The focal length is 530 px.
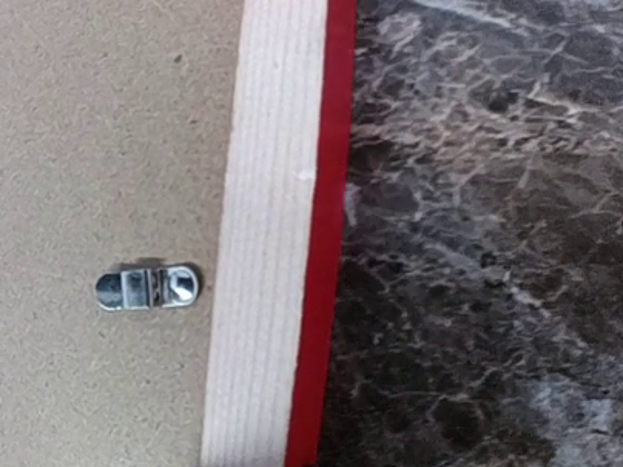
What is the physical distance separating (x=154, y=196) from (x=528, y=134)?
0.247 ft

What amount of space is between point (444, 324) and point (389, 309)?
11mm

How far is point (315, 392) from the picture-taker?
9.2 centimetres

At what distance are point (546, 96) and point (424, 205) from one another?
3.2 centimetres

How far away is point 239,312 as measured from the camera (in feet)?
0.288

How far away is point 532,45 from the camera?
9.2 cm

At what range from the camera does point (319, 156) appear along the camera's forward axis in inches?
3.47

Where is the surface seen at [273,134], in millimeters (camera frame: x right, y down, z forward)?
(-6, -17, 89)

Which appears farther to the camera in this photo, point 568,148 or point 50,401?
point 50,401

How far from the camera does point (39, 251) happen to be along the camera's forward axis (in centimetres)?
11.6

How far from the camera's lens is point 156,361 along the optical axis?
0.340ft

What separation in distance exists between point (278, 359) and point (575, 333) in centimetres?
5.4

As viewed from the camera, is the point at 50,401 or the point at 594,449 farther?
the point at 50,401

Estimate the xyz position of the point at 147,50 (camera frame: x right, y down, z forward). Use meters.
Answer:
(-0.036, -0.042, 0.110)

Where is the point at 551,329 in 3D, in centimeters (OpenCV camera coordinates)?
(4.4, 1.7, 8.8)

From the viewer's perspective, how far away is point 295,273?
8.6 centimetres

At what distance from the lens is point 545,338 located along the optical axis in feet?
0.291

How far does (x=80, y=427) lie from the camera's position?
0.109 metres

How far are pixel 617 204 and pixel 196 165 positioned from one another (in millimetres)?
82
